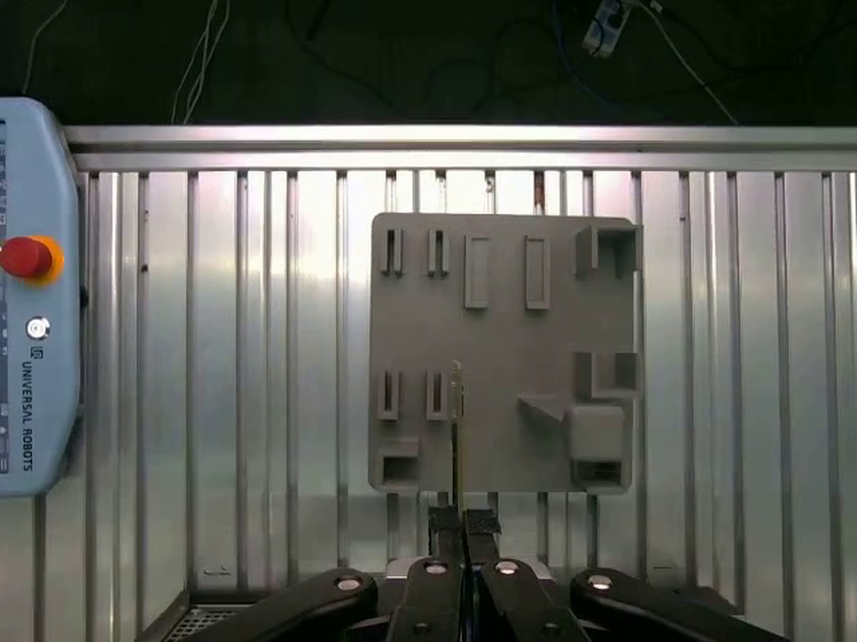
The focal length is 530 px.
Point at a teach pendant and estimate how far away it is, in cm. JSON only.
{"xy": [34, 296], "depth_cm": 38.5}
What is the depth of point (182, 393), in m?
0.419
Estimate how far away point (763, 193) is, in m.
0.432
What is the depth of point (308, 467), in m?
0.420
